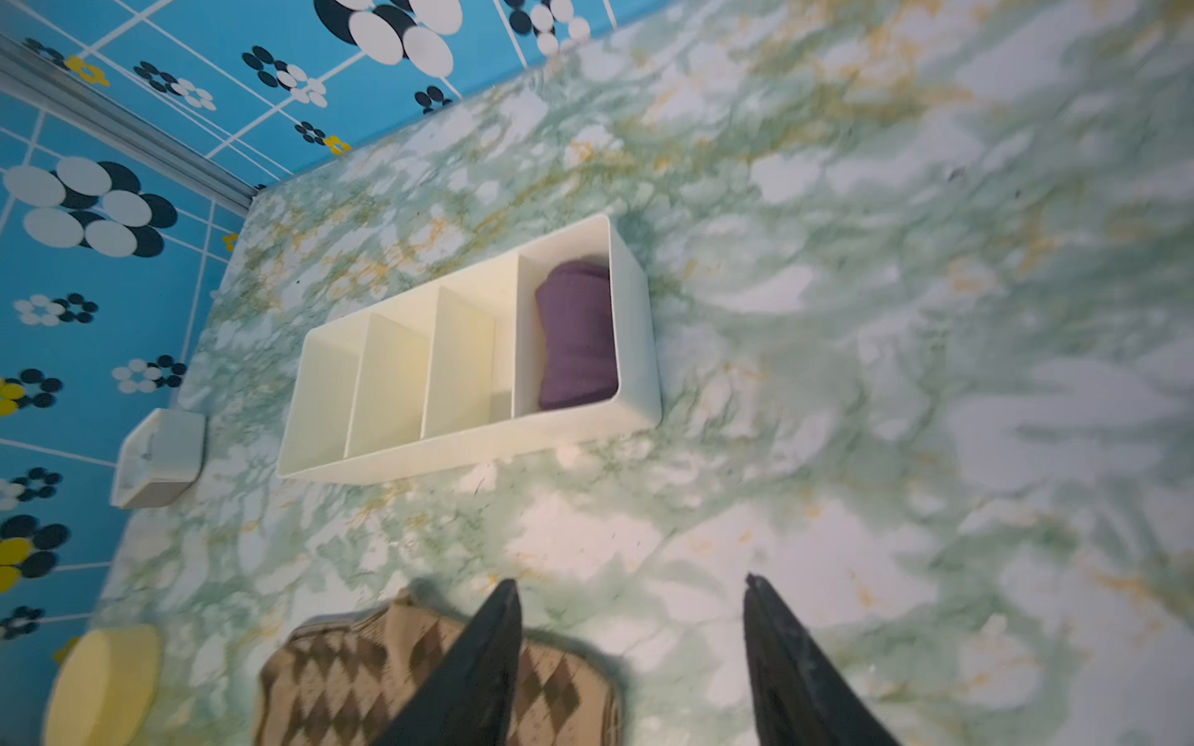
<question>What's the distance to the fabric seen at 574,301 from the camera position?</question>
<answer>26.1 centimetres</answer>
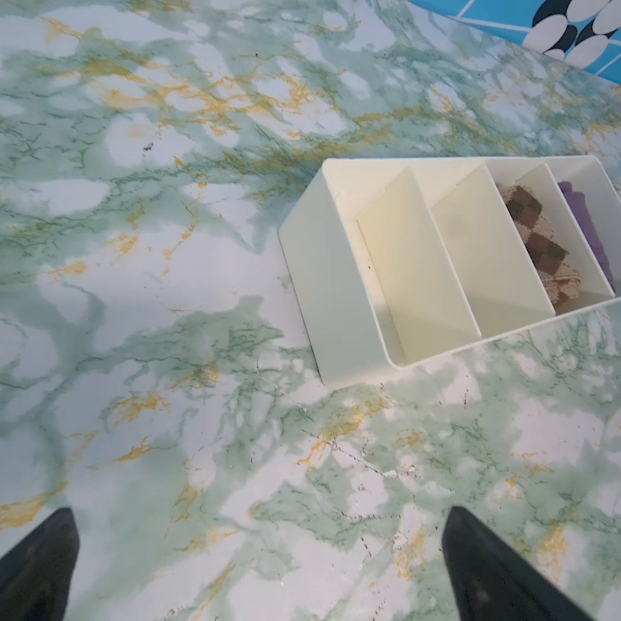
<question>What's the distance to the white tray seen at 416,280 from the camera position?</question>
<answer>25.2 centimetres</answer>
